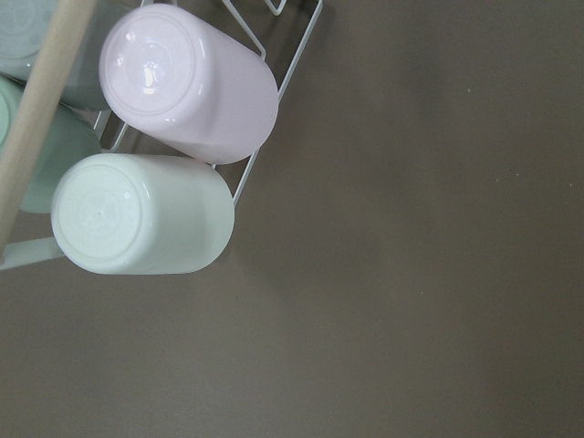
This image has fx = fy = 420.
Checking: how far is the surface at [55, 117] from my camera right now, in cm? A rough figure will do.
approximately 24 cm
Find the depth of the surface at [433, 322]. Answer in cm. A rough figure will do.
approximately 35 cm
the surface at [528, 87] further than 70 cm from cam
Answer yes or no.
no
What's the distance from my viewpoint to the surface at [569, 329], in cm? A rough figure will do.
approximately 34 cm
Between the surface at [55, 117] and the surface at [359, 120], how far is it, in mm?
approximately 214 mm
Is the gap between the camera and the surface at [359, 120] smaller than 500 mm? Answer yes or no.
yes
